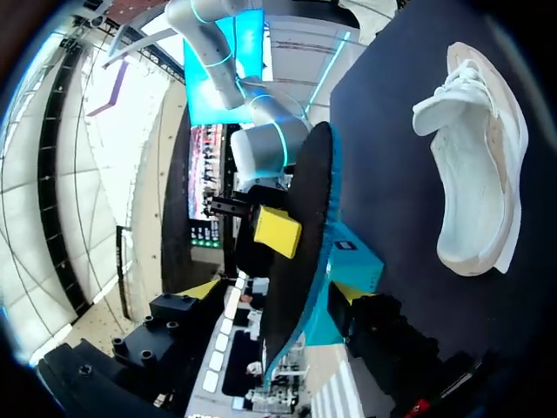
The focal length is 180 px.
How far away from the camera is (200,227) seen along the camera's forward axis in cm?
691.7

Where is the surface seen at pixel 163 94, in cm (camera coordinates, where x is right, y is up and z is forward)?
(-347.0, 363.8, 395.6)

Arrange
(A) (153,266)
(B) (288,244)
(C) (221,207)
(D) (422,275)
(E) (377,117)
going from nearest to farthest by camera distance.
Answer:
(B) (288,244)
(C) (221,207)
(D) (422,275)
(E) (377,117)
(A) (153,266)

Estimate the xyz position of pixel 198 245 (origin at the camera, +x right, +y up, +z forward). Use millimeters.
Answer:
(-3193, -1300, 7027)

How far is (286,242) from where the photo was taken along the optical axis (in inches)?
4.28

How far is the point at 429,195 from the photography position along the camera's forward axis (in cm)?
23.9

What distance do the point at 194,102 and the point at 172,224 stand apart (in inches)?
217.54

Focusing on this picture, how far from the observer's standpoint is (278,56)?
289.5 centimetres

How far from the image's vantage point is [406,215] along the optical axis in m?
0.306

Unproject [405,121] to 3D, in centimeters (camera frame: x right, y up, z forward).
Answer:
(27.8, 19.9, 29.0)

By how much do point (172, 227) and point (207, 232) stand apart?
1.565 meters

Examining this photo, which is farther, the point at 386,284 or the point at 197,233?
the point at 197,233

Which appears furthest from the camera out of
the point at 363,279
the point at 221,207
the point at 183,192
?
the point at 183,192

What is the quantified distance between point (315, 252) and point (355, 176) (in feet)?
1.904

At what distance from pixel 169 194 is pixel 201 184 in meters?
1.393

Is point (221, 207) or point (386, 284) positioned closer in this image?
point (221, 207)

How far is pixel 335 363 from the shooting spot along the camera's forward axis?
1.853 m

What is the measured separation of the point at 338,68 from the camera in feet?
8.589

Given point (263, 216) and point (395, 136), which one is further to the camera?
point (395, 136)

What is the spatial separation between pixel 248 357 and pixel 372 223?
5.482 meters

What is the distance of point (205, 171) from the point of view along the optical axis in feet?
21.051

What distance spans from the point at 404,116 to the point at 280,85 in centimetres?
535.2

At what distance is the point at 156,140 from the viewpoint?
14.952 feet
